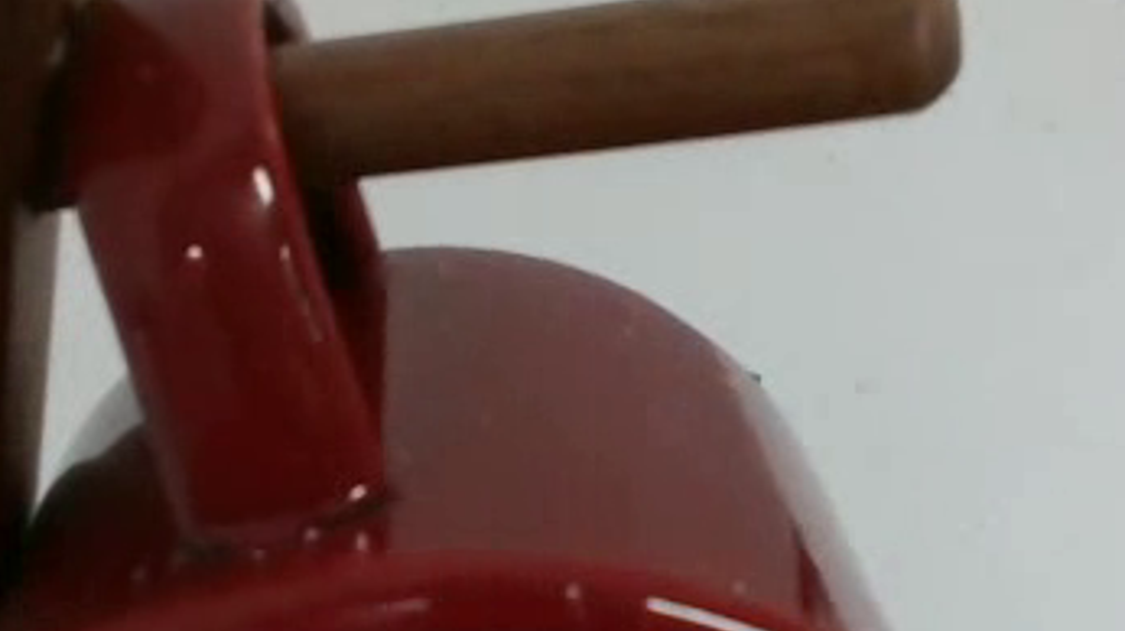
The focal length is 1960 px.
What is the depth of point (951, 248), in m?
0.515
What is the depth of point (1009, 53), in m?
0.556
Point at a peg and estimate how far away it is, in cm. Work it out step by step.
Location: (655, 60)
Endpoints: (287, 121), (960, 30)
Size in pixels = sqrt((960 - 287)^2 + (121 - 30)^2) = 679 px
Actual size: about 4.3 cm
Depth = focal length * actual size / size in pixels = 1960 * 4.3 / 679 = 12.4 cm
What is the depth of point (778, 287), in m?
0.494
